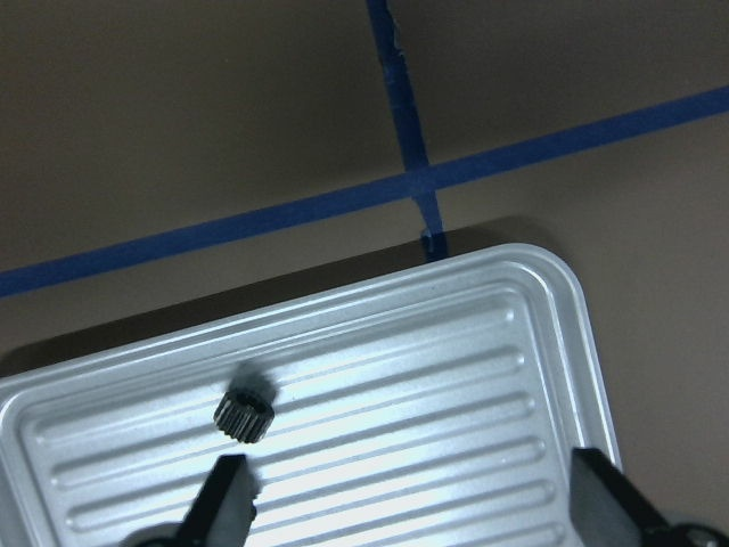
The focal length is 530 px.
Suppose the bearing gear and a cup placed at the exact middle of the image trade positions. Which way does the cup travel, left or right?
Left

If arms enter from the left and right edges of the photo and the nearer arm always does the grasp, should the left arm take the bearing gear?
Yes

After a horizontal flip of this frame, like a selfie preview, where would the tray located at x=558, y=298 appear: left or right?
Left

